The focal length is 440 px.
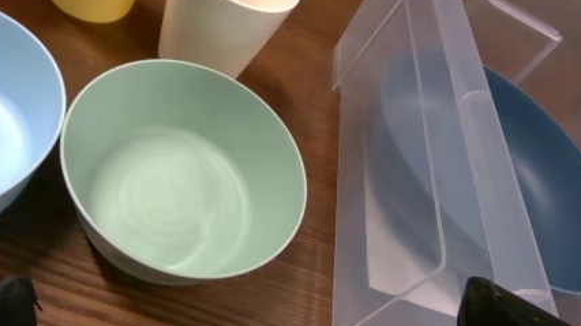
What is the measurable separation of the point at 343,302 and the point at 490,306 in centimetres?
16.4

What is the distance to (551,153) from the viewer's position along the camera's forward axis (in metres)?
0.376

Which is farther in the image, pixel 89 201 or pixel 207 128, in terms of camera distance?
pixel 207 128

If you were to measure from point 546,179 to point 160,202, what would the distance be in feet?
1.004

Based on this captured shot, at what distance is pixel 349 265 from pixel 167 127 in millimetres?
130

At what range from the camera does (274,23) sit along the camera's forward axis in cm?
24.6

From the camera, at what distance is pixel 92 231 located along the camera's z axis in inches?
6.91

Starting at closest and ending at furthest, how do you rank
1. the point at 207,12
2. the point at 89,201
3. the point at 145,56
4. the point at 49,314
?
the point at 49,314 → the point at 89,201 → the point at 207,12 → the point at 145,56

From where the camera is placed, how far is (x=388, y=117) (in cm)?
25.7

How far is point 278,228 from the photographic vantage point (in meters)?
0.221

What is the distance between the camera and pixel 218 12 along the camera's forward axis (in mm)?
228

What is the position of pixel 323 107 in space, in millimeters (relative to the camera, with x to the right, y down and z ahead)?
(25, -43, 341)

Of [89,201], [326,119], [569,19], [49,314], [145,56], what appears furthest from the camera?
[569,19]

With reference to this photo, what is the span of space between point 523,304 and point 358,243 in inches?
6.76

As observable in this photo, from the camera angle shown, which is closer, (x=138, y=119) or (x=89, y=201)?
(x=89, y=201)

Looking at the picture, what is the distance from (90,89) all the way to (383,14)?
0.207 m

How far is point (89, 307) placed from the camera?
190 millimetres

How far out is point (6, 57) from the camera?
202mm

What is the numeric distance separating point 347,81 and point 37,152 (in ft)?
0.754

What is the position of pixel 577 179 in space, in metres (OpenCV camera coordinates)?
(0.210, 0.012, 0.343)

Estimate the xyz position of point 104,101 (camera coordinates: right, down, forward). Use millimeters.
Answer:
(-90, -30, 207)

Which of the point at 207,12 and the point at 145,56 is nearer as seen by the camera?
the point at 207,12

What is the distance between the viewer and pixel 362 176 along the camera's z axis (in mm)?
273
